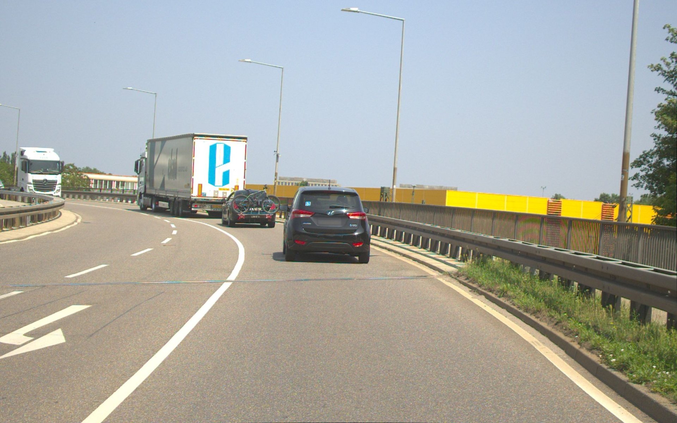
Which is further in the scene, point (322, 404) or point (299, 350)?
point (299, 350)

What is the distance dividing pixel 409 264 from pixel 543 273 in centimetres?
716

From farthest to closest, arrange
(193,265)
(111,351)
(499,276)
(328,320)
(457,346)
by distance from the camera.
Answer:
(193,265), (499,276), (328,320), (457,346), (111,351)

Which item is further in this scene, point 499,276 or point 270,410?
point 499,276

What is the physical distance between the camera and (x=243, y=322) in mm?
14005

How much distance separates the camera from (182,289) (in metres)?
18.2

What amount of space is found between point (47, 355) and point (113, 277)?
9036 millimetres

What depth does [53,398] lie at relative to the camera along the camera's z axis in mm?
8859

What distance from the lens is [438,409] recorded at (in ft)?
28.1

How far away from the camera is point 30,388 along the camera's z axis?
30.4 ft

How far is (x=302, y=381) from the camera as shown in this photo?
32.2 feet

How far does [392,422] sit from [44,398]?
2.65m

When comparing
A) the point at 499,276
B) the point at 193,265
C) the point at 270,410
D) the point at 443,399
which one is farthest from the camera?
the point at 193,265

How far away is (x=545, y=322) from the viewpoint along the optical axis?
13.7m

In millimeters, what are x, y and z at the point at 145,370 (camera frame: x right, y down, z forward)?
(-1611, 1372, 10194)

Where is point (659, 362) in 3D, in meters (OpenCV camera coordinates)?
(2.52, 1.20, 9.42)

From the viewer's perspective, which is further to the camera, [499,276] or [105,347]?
[499,276]

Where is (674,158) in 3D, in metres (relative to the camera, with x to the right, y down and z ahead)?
(6.98, -0.99, 24.91)

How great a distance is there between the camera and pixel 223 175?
5604 centimetres

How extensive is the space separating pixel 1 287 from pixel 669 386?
459 inches

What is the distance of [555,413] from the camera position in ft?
28.3

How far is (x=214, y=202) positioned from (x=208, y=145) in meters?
2.67

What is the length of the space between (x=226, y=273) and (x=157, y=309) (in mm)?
6323
